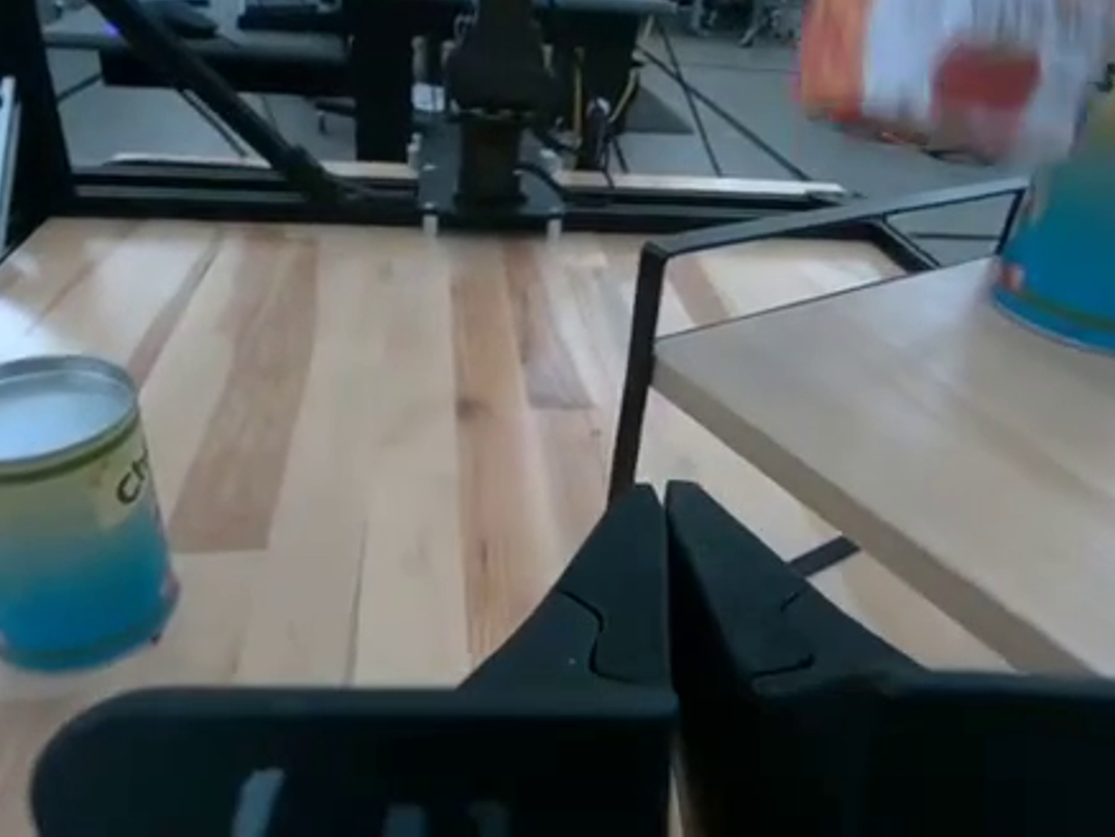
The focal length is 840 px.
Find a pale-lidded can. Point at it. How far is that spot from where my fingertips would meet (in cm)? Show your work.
Where the fingertips would meet: at (654, 530), depth ≈ 10.9 cm
Pale-lidded can: at (26, 429), depth ≈ 27.2 cm
Ahead = object depth − fingertip depth = 27.2 − 10.9 = 16.3 cm
Right of the fingertips ≈ -19.0 cm
Down from the fingertips ≈ -0.5 cm
Total distance = √(ahead² + right² + down²) = √(16.3² + (-19.0)² + (-0.5)²) = 25.0 cm
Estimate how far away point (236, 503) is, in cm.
39.1
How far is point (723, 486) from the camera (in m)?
0.431
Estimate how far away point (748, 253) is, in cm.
71.7
